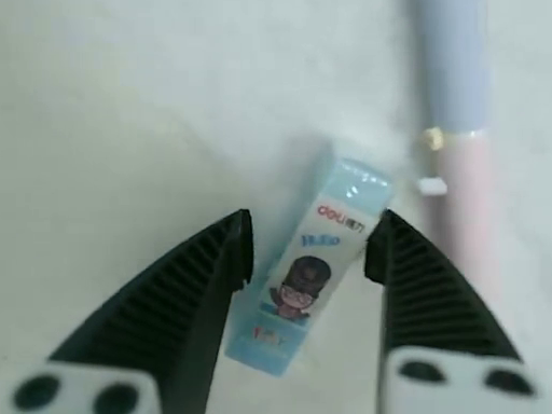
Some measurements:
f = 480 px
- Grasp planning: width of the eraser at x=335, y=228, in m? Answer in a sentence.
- A gripper closing on the eraser at x=335, y=228 needs an opening of about 0.016 meters.
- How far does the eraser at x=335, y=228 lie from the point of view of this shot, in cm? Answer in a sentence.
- From the viewpoint of this photo, the eraser at x=335, y=228 is 12.4 centimeters away.
